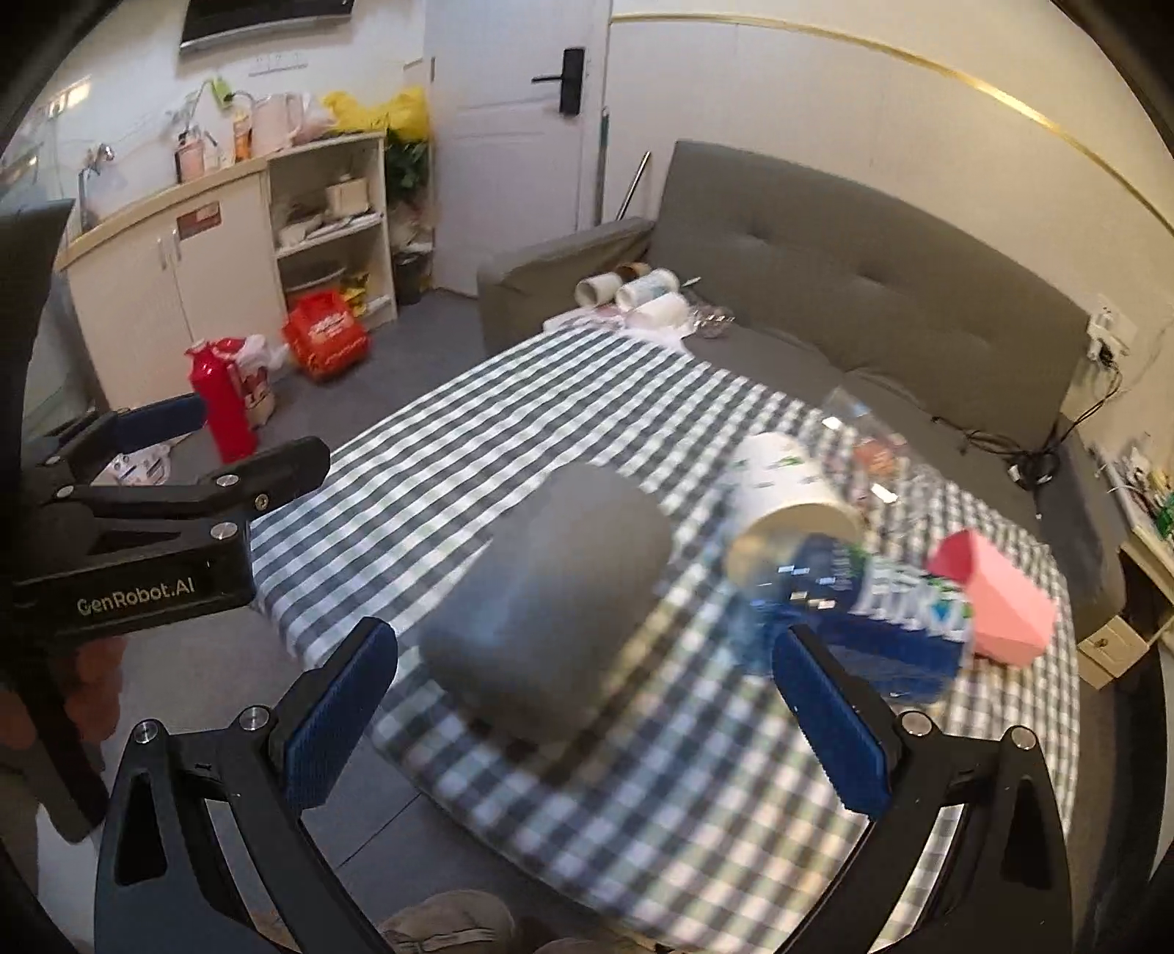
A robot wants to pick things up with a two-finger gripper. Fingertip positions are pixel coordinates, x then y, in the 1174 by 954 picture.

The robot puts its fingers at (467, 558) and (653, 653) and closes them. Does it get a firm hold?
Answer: Yes

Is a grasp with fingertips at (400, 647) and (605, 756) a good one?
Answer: No

